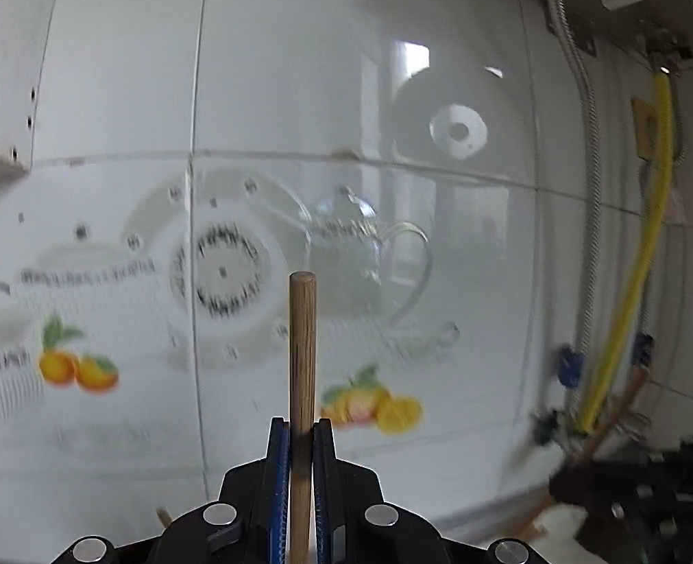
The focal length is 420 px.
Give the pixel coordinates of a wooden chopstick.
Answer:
(301,361)

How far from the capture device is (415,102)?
1.121ft

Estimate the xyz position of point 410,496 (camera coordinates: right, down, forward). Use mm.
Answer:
(70, 216, 389)

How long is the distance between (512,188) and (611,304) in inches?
9.03

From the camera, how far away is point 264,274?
0.31m

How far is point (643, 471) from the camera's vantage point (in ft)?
0.44

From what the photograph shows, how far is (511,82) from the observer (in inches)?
14.93

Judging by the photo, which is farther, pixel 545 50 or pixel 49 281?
pixel 545 50

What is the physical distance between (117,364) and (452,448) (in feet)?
1.06

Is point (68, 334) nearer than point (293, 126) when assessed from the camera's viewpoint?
Yes

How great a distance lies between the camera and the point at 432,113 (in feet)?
1.14

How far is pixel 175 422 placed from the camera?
0.973ft

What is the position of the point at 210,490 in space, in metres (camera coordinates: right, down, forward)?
(-0.113, 0.175, 0.312)

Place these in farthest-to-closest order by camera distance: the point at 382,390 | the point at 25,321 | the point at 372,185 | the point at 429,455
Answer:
the point at 429,455 > the point at 382,390 > the point at 372,185 > the point at 25,321

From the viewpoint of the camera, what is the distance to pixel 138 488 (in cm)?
28.9

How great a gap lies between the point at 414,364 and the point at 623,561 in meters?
0.47

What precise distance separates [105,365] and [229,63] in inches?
9.71

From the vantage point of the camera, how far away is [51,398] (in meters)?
0.26
